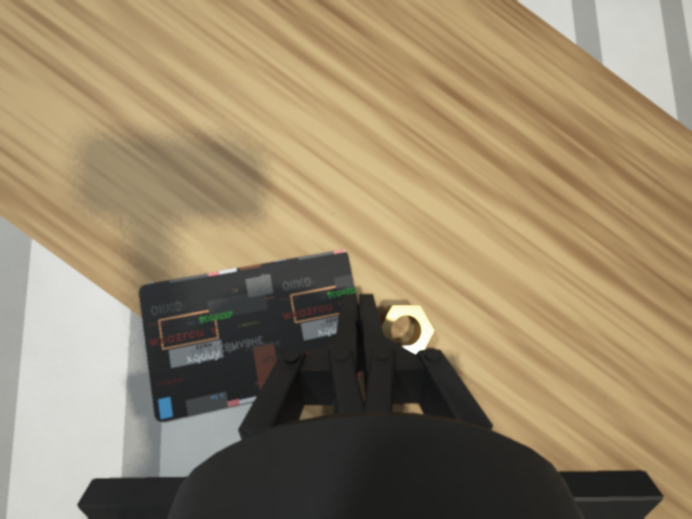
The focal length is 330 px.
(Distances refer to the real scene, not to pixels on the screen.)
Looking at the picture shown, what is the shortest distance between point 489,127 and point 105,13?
180 millimetres

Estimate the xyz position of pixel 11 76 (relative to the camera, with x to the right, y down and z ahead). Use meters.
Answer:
(-0.140, -0.076, 0.138)

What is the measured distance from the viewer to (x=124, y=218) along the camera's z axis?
136 mm

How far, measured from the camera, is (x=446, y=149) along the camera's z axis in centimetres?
15.5

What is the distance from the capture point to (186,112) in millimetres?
144

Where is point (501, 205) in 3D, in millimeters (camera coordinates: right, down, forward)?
(72, -25, 154)

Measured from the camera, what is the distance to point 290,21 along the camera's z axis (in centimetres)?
15.5

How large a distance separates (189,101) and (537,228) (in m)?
0.167

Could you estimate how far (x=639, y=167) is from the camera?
0.540 feet

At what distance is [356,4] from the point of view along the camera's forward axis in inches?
6.27

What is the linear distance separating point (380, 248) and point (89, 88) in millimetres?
142

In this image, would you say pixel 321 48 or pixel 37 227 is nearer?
pixel 37 227

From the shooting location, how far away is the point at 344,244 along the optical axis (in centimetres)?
14.4

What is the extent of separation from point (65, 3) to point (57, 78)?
3.5 centimetres

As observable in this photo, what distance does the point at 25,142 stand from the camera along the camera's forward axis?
136 millimetres

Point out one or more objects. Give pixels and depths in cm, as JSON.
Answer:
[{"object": "nut", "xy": [417, 322], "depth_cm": 13.6}, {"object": "card", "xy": [237, 329], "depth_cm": 13.5}]

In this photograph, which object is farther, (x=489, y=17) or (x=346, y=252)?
(x=489, y=17)
